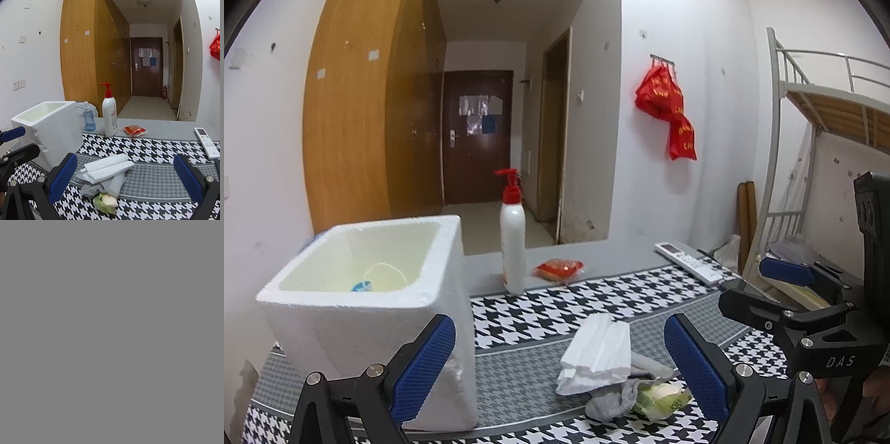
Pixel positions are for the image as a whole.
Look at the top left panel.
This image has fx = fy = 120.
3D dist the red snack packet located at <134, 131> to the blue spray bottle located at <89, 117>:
193 millimeters
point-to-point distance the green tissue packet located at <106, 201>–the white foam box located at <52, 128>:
212 millimeters
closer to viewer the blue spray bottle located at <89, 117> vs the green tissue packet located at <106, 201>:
the green tissue packet
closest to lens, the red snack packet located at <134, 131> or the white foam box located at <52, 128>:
the white foam box
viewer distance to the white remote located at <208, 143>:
330 millimeters
